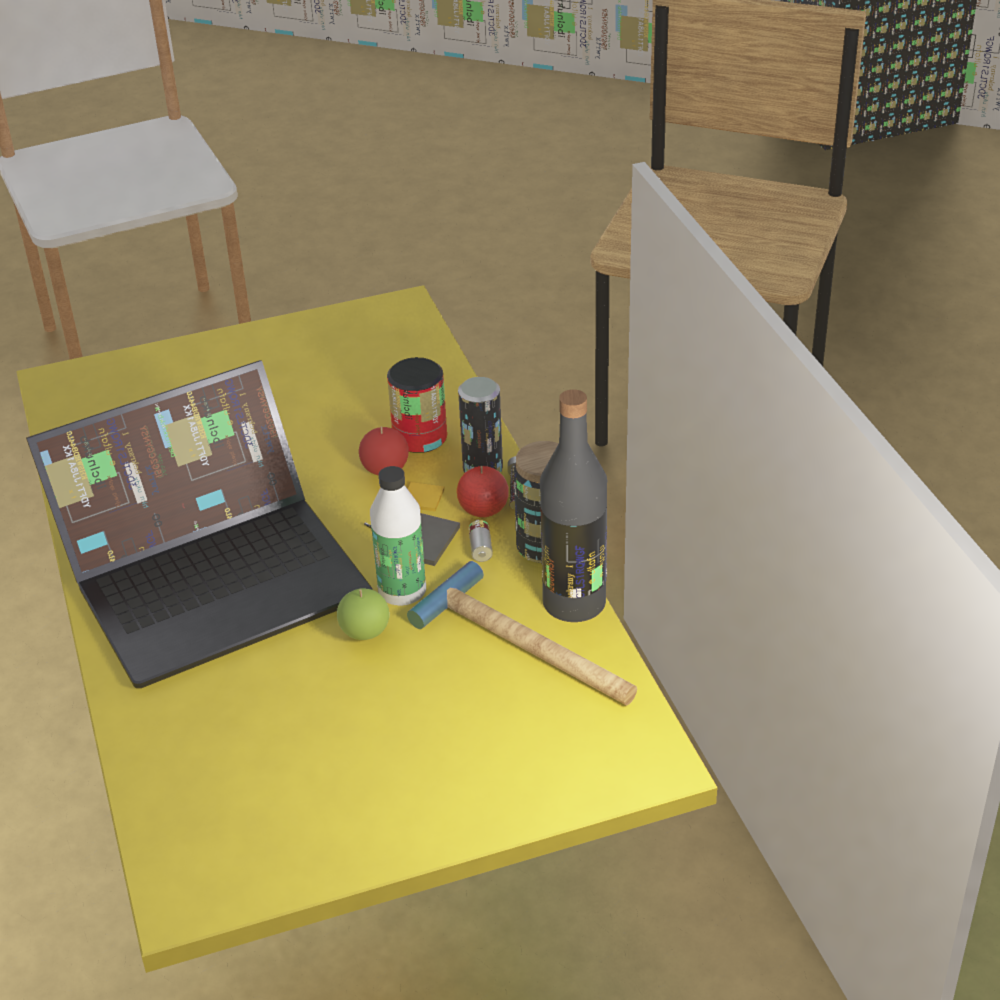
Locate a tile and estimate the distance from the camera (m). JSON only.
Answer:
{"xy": [426, 495], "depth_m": 2.189}

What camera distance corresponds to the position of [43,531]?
3459 millimetres

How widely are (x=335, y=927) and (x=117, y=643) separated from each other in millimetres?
882

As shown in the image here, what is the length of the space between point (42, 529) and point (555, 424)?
3.611 feet

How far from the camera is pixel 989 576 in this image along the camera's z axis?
1.85 metres

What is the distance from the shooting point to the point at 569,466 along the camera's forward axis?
73.90 inches

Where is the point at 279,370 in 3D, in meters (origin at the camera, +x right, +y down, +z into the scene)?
(-0.316, -0.185, 2.427)

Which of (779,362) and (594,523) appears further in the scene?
(779,362)

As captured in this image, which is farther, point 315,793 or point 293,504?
point 293,504

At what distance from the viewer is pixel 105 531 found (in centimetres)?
207.9

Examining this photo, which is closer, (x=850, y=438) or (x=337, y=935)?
(x=850, y=438)

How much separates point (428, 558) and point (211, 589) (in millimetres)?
266

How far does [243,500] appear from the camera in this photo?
2147 millimetres

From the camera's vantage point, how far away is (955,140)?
461.4 cm

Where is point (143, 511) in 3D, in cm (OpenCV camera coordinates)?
(-44.1, 1.4, 209.6)

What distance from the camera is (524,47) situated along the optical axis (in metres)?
5.02

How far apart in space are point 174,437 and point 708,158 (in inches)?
109.87

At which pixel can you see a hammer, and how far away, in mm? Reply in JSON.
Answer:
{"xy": [514, 632], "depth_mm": 1963}

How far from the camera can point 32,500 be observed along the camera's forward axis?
3.54 m
